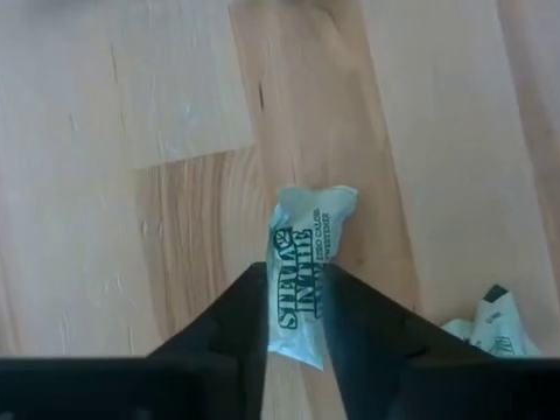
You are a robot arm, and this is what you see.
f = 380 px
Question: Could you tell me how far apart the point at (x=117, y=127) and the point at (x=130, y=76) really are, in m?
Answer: Approximately 0.018 metres.

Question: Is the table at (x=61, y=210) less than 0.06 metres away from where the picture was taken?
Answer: nope

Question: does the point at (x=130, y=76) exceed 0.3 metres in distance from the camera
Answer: nope

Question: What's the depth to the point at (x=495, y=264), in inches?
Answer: The depth is 4.9 inches.

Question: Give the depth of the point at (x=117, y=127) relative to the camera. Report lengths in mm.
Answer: It's about 123 millimetres away.

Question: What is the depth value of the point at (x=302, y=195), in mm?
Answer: Close to 118 millimetres.

